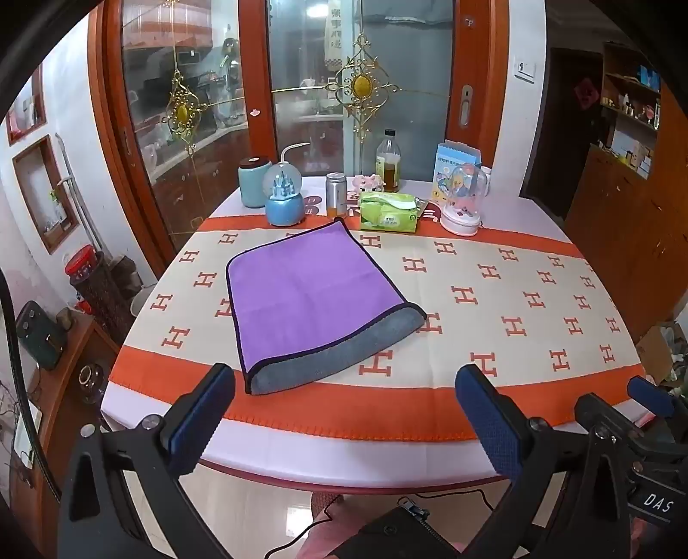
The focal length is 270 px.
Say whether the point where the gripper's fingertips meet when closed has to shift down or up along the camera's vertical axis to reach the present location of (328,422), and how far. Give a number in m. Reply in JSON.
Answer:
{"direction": "down", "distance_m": 0.137}

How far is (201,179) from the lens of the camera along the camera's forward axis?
98.7cm

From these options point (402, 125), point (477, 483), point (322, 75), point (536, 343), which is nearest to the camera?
point (477, 483)

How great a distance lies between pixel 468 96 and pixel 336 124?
1.575 feet

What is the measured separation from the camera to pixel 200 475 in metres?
0.81

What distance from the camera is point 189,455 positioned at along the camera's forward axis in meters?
0.07

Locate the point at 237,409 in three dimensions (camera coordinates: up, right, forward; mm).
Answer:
(-165, -147, 325)

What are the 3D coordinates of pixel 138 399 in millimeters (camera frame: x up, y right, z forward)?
(-179, -337, 313)

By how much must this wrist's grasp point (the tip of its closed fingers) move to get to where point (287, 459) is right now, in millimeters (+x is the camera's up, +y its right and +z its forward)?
(-178, -69, 150)

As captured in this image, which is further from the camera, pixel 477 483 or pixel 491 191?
pixel 491 191

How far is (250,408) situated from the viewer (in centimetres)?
32.6

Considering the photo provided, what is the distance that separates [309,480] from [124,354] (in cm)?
40.9

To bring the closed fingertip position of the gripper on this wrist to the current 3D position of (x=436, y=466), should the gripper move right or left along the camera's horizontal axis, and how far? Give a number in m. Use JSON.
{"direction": "right", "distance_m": 0.120}

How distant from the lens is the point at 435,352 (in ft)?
1.28

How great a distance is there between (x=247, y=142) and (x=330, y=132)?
337 mm

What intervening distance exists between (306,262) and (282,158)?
12.88 inches

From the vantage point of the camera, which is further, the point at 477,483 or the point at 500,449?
the point at 477,483

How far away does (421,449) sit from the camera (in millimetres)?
286

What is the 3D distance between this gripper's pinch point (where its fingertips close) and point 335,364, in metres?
0.25

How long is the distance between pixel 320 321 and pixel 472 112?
0.86m

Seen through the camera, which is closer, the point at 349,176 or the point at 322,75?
the point at 322,75

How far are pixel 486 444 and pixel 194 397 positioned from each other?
4.41 inches

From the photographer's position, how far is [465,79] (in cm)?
59.6

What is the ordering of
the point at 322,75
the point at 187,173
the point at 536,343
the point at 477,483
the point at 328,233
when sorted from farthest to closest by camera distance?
the point at 187,173 → the point at 322,75 → the point at 328,233 → the point at 536,343 → the point at 477,483

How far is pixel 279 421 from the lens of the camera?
1.038ft

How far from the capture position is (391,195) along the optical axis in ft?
2.02

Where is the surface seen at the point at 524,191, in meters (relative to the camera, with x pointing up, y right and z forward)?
(0.410, 0.750, 0.845)
